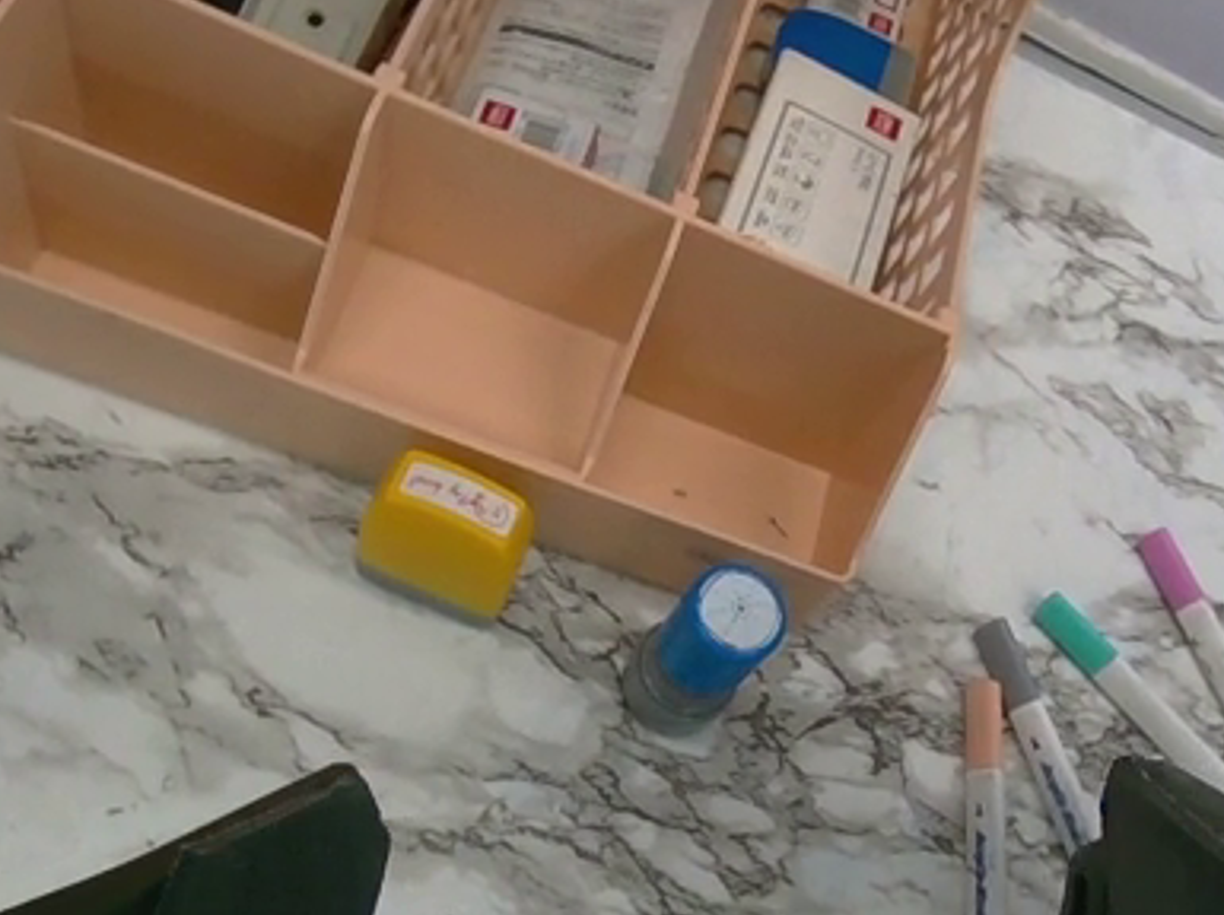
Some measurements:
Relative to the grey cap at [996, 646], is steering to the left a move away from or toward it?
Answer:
away from
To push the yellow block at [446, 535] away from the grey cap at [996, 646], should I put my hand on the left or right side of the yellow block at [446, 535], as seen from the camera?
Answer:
right
